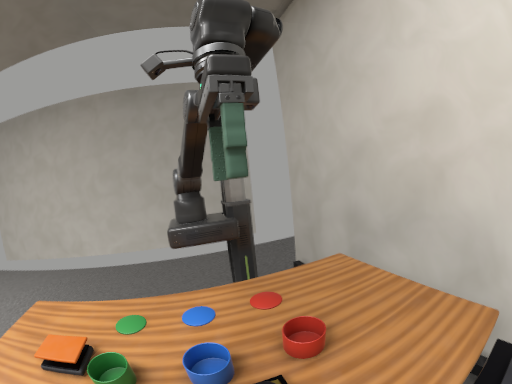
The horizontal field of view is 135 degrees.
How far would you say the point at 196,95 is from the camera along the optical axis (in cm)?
49.2

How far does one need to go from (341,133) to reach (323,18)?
105.8 cm

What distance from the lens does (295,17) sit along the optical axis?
174.2 cm

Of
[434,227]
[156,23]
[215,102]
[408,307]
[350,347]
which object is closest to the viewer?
[215,102]

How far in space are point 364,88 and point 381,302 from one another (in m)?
1.326

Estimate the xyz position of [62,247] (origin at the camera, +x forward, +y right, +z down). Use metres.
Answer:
(2.916, -3.734, 1.071)

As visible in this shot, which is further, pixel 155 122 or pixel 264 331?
pixel 155 122

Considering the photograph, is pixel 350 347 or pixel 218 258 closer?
pixel 350 347

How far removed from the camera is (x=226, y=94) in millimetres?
193

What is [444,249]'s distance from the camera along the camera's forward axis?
0.826m

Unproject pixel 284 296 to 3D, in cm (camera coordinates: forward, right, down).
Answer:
(59.3, 8.5, 31.2)

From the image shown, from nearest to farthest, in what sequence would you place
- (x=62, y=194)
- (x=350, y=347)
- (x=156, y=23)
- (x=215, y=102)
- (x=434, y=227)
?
(x=215, y=102)
(x=350, y=347)
(x=434, y=227)
(x=156, y=23)
(x=62, y=194)

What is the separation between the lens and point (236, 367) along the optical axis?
1.075 ft

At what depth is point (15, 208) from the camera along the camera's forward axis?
2.464 metres

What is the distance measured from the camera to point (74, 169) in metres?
3.002

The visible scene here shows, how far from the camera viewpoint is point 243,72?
7.82 inches

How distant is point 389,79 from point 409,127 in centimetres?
32.8

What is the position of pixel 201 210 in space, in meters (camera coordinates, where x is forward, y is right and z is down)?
(0.920, -0.236, 0.080)

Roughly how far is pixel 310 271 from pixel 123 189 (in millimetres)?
3672

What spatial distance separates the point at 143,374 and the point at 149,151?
3.779 metres

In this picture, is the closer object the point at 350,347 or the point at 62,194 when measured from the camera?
the point at 350,347

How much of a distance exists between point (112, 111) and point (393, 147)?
4236 millimetres

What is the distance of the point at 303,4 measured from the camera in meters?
1.561
